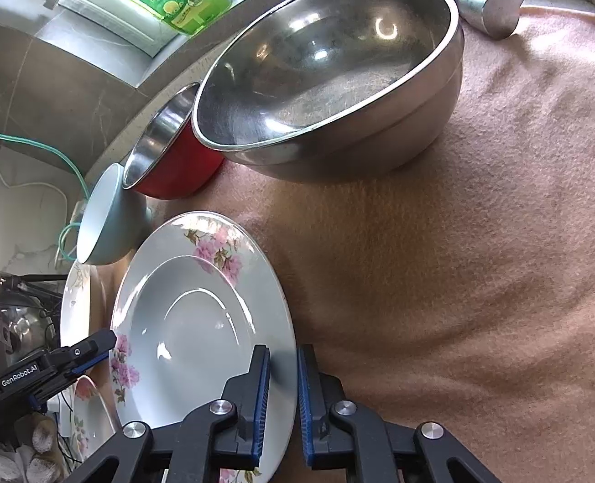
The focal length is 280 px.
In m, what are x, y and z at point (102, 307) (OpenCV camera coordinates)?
(-0.234, 0.072, 0.273)

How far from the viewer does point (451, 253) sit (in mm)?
114

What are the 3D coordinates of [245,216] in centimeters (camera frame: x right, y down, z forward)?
(-3.5, -1.7, 18.6)

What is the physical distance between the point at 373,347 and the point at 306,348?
0.109 feet

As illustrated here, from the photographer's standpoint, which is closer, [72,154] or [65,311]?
[65,311]

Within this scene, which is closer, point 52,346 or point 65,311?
point 65,311

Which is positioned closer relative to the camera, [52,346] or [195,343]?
[195,343]

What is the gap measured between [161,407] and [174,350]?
0.05 m

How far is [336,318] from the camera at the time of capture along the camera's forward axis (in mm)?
132

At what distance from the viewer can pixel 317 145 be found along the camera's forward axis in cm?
8.9

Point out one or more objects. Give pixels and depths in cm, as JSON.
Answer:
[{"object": "towel", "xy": [486, 260], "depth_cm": 10.5}]

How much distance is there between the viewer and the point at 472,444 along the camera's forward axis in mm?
79

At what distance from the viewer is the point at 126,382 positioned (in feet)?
0.61

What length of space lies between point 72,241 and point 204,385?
20.78 inches

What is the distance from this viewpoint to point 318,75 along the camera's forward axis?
0.15m

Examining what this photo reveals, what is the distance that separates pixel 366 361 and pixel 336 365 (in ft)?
0.05

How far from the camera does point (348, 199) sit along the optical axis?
0.15 metres

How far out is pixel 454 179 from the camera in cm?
12.2
